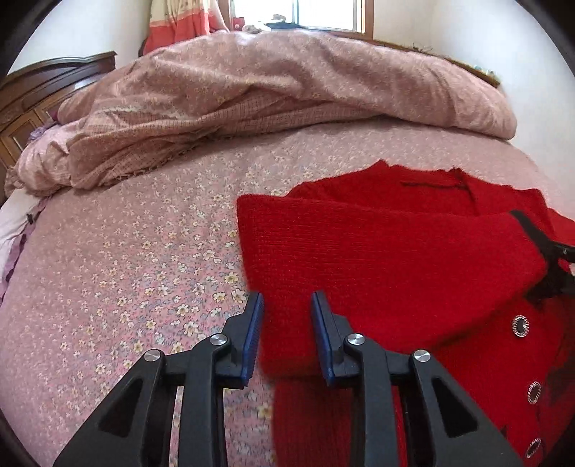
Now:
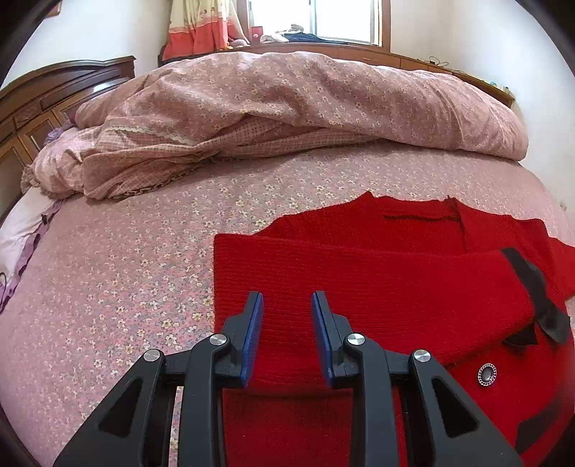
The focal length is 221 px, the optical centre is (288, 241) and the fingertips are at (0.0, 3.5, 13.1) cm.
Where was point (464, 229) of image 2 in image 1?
[472, 195]
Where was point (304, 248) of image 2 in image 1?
[336, 209]
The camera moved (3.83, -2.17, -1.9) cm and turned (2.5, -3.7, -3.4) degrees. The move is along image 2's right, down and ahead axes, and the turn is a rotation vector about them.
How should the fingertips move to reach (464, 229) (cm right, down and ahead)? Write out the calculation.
In image 1: (472, 195)
Lens distortion: too large to triangulate
Depth ≈ 22.5 cm
Right of the camera ≈ 23.4 cm
Down from the camera ≈ -1.7 cm
Offset = (right, down, depth) - fingertips = (23.4, -1.7, 22.5) - (0.0, 3.5, 13.1) = (23.4, -5.2, 9.4) cm
Would the fingertips close on that exact spot? no
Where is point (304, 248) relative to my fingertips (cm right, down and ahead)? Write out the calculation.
In image 1: (336, 209)
Lens distortion: small
With the camera's turn undone = (336, 209) rotated by (-2.5, 3.7, 3.4) degrees = (352, 222)
Disparity in x = 352 - 304 = 48 px
Pixels from centre = 352 - 288 = 64 px
Depth = (focal length · move right - pixels from centre · move ahead) / disparity = (221 · 3.83 - 64 · (-1.9)) / 48 = (846.43 - (-121.6)) / 48 = 968.03 / 48 = 20.2 cm
Right of the camera = (x - centre x) · depth / focal length = (304 - 288) · 20.2 / 221 = 1.5 cm
Down from the camera = (y - centre y) · depth / focal length = (248 - 241) · 20.2 / 221 = 0.6 cm
Offset = (right, down, depth) - fingertips = (1.5, 0.6, 20.2) - (0.0, 3.5, 13.1) = (1.5, -2.9, 7.1) cm
Would the fingertips close on that exact spot? no
